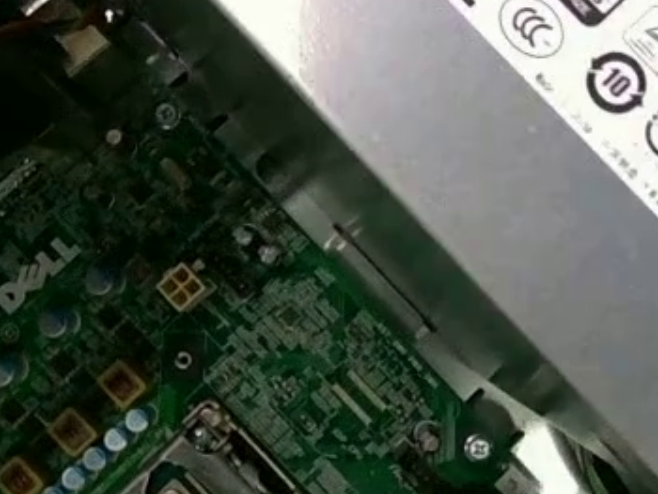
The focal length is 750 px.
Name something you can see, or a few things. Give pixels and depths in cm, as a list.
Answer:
- grey power supply (608,44): 7.8 cm

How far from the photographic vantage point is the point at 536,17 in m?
0.078

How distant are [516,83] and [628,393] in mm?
35

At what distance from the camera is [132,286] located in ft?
0.726

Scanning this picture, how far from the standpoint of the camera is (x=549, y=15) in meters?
0.078

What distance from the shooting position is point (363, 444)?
217mm

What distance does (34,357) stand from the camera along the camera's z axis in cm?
22.1

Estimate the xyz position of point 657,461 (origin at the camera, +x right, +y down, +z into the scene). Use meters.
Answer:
(0.035, 0.023, 0.075)

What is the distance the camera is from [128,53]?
0.710ft

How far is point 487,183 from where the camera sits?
0.078m

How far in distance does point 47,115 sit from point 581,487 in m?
0.183

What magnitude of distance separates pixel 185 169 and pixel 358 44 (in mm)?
151

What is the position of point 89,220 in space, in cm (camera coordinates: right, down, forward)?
(-6.8, -0.8, 22.3)

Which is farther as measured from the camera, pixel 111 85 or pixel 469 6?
pixel 111 85

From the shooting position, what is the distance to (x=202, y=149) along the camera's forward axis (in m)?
0.223

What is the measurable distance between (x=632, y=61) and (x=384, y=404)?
6.13 inches

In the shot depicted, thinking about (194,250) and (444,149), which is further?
(194,250)
